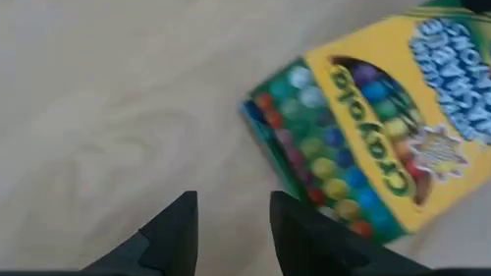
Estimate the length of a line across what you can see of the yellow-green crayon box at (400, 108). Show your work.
Actual size ≈ 8.0 cm
Edge pixels: (355, 32), (455, 201)
Apparent size = sqrt((455 - 355)^2 + (201 - 32)^2) = 196 px
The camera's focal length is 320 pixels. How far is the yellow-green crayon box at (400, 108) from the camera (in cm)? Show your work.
Distance = focal length * actual size / apparent size = 320 * 8.0 / 196 = 13.1 cm
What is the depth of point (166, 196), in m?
0.12
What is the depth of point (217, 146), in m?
0.13
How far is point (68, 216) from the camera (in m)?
0.12
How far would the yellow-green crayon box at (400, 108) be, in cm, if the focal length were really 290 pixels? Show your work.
Distance = focal length * actual size / apparent size = 290 * 8.0 / 196 = 11.8 cm
